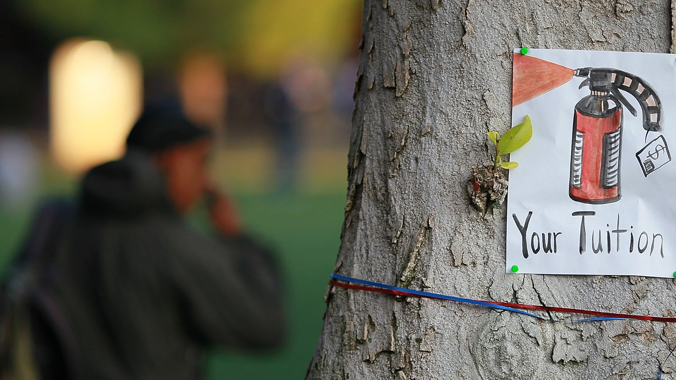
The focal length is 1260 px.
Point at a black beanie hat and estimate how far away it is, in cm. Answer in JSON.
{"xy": [163, 129], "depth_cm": 306.0}
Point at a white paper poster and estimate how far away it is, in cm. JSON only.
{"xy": [598, 164], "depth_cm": 165.6}
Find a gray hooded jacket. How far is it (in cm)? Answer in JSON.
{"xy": [153, 317], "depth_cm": 273.7}
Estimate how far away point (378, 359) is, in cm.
169.6
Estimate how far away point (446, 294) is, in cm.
167.4
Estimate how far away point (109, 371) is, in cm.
271.2
